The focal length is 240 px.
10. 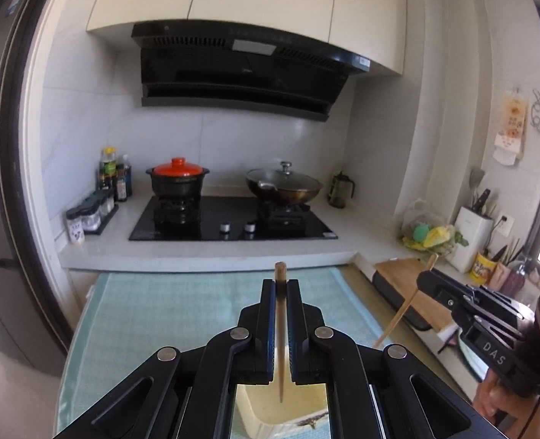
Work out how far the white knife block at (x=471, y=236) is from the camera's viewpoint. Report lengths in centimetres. Its depth is about 67.5 centimetres.
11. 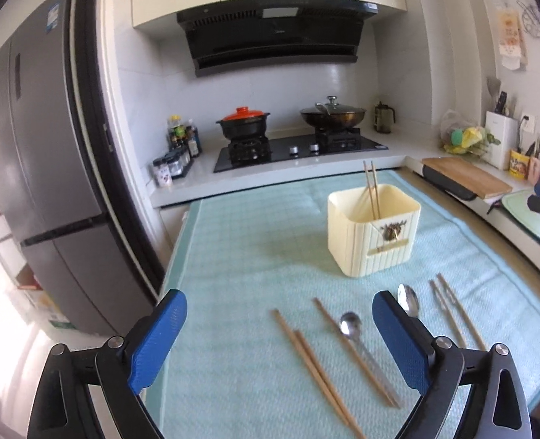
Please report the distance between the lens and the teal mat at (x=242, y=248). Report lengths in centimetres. Roughly 54.8 centimetres from the viewpoint.
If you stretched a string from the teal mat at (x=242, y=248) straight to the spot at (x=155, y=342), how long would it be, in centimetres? roughly 47.2 centimetres
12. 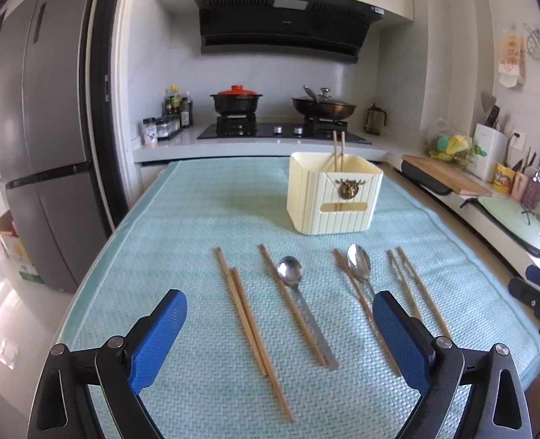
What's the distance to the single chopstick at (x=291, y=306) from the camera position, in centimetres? The depth is 28.8 centimetres.
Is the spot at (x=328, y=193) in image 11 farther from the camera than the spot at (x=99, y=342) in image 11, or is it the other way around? The spot at (x=99, y=342) in image 11.
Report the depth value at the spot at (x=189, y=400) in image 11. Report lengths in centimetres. 24.8 centimetres, roughly.
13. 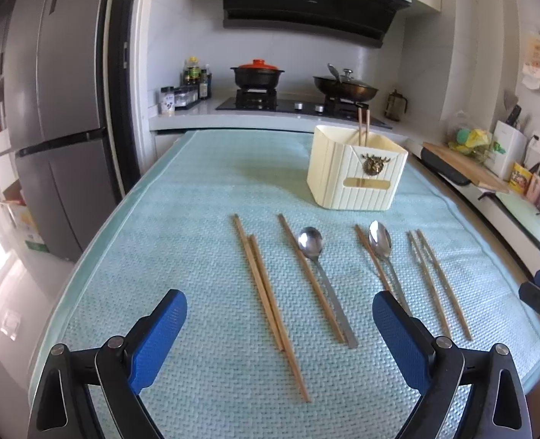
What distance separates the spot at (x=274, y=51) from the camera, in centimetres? Maybe 106.7 centimetres.
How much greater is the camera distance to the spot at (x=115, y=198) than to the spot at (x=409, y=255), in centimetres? It's 53.3 centimetres deeper.
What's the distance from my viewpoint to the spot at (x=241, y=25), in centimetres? Somewhere near 91.6 centimetres.
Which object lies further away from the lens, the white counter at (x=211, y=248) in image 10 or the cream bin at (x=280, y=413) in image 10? Farther: the white counter
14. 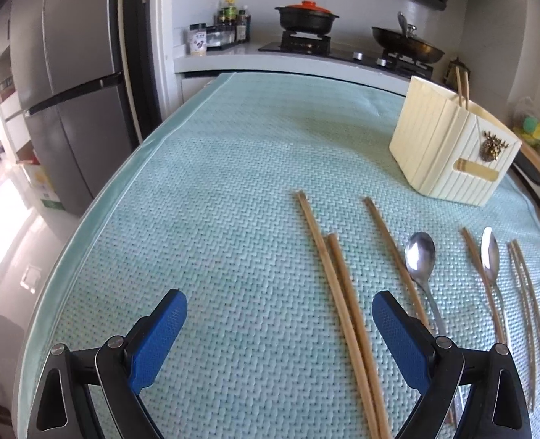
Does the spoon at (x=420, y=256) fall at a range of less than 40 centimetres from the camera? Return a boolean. true
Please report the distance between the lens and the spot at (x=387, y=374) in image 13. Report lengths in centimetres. Estimated at 17.4 centimetres.
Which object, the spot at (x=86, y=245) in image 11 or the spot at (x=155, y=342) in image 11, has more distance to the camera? It's the spot at (x=86, y=245) in image 11.
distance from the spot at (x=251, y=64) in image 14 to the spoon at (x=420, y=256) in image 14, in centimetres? Best guess: 64.6 centimetres.
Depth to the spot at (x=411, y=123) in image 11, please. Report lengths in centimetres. Looks like 99.7 centimetres.
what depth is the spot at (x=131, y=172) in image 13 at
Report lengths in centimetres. 79.2 centimetres from the camera.
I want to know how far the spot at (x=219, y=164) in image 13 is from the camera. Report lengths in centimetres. 54.4 centimetres, roughly.
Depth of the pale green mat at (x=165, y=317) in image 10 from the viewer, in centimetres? The depth is 48.7 centimetres.
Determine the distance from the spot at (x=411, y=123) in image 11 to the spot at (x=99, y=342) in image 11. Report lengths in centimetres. Looks like 225.9 centimetres.
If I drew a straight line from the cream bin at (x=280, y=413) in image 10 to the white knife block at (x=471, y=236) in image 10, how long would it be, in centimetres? 90.0 centimetres
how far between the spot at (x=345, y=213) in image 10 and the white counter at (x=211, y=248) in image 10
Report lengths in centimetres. They're about 72.4 centimetres apart.
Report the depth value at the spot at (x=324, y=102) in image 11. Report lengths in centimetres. Around 122.0 centimetres.
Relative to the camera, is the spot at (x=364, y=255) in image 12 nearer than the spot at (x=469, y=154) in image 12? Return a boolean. true
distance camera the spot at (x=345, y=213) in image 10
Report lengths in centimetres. It's 114.7 centimetres away.
